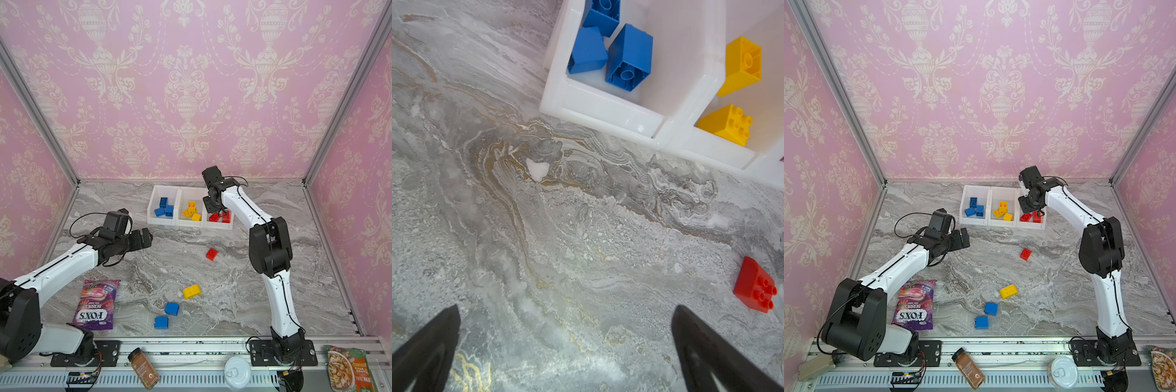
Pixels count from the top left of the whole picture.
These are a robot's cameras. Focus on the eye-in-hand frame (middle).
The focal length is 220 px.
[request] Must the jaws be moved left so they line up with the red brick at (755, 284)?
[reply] nope
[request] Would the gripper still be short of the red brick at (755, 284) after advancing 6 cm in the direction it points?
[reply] yep
